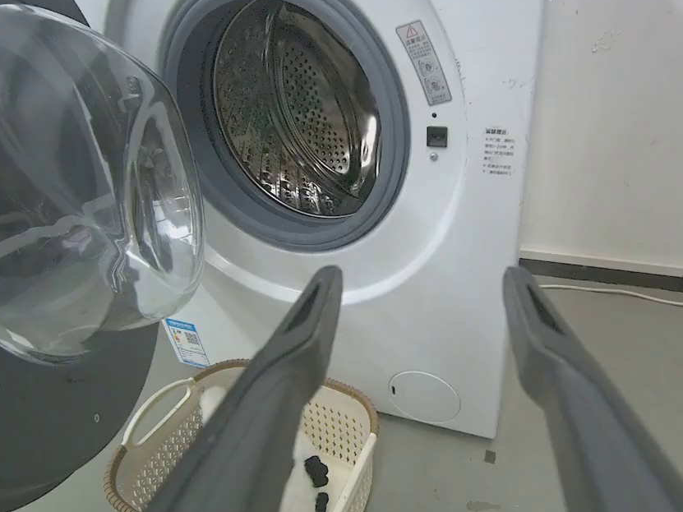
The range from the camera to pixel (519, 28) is 32 cm.
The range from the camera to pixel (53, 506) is 64 cm.
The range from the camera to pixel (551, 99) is 77 cm.
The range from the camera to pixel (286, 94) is 75 cm.
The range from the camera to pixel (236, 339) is 72 cm.
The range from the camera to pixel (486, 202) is 41 cm.
